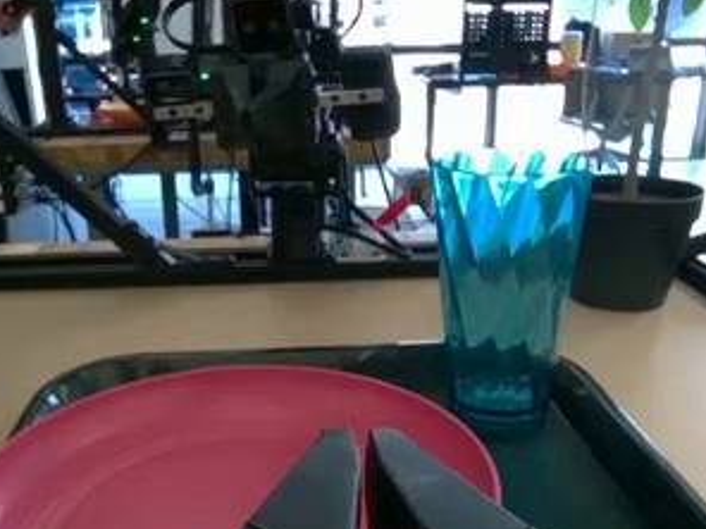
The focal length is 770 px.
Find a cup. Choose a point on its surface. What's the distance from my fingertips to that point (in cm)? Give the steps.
Where the fingertips would meet: at (377, 477), depth ≈ 10.9 cm
Cup: at (509, 198), depth ≈ 42.3 cm
Ahead = object depth - fingertip depth = 42.3 - 10.9 = 31.4 cm
Right of the fingertips ≈ 10.3 cm
Down from the fingertips ≈ -9.9 cm
Total distance = sqrt(ahead^2 + right^2 + down^2) = sqrt(31.4^2 + 10.3^2 + (-9.9)^2) = 34.5 cm
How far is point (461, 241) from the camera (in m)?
0.44
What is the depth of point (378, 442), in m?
0.10
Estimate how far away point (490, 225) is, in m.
0.43
